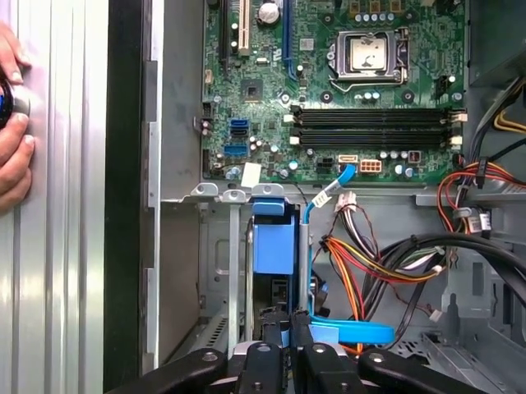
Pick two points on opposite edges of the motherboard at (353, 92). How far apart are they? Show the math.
Real span ≈ 24.8 cm
Edges: (203, 92), (463, 92)
Apparent span = 463 - 203 = 260 px
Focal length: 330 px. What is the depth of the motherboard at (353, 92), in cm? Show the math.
Distance = focal length × real span / apparent span = 330 × 24.8 / 260 = 31.5 cm
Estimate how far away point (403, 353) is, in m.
0.28
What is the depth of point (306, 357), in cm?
11.0
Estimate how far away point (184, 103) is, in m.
0.28
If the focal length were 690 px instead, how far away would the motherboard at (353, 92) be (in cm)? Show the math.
Distance = focal length × real span / apparent span = 690 × 24.8 / 260 = 65.8 cm
